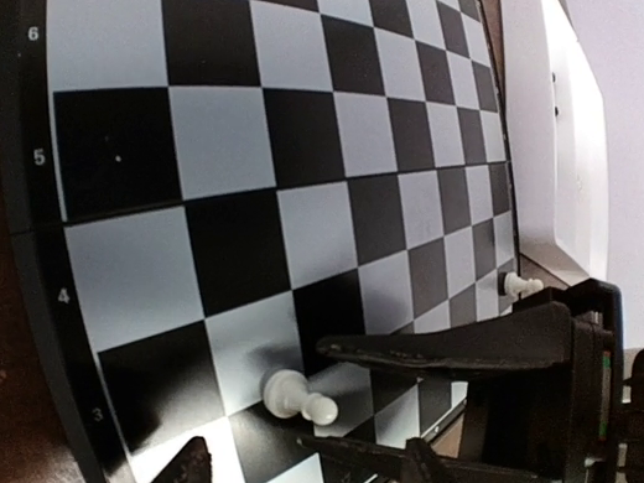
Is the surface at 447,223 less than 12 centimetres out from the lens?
no
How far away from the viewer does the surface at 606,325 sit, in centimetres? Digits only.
12.3
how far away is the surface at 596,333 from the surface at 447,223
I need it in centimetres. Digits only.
9.5
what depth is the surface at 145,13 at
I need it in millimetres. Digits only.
96
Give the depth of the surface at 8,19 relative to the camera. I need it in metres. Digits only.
0.071
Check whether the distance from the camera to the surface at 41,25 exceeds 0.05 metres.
yes
